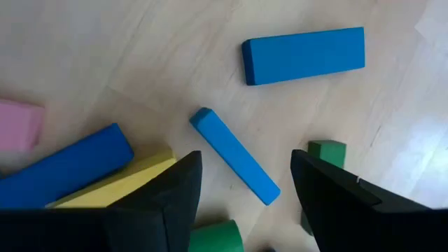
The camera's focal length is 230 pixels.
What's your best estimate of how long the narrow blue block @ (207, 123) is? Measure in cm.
8.3
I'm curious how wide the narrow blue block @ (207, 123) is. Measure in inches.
0.6
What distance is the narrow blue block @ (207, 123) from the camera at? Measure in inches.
5.5
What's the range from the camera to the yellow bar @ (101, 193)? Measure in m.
0.126
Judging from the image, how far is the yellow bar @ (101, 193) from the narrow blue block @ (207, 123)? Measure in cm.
7.1
